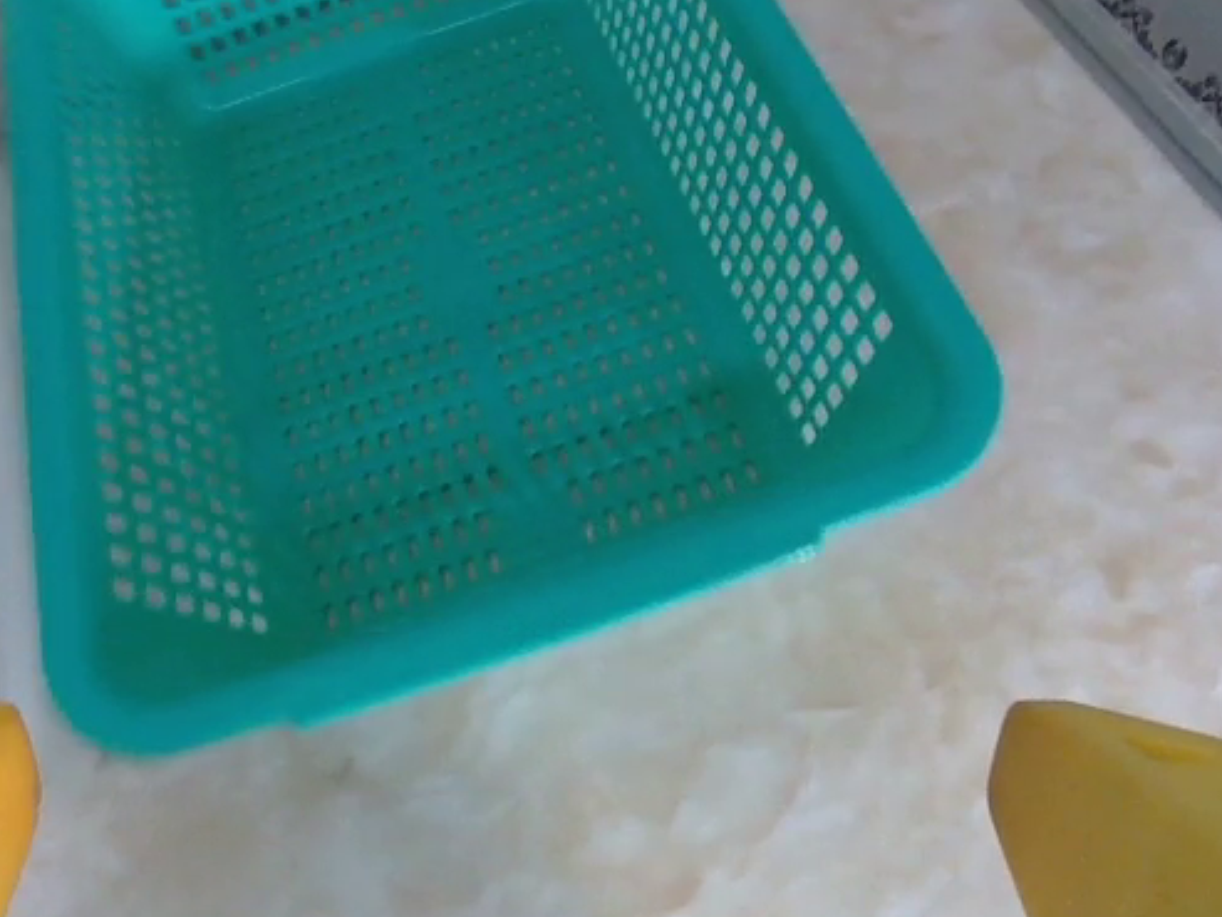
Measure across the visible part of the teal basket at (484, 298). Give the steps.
Real span ~ 26.0 cm
Opposite edges: (24, 369), (826, 87)
Span in pixels = sqrt((826 - 24)**2 + (369 - 87)**2) = 850 px
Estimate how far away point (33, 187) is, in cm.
33.2
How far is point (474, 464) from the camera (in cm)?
37.0
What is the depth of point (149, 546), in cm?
30.0
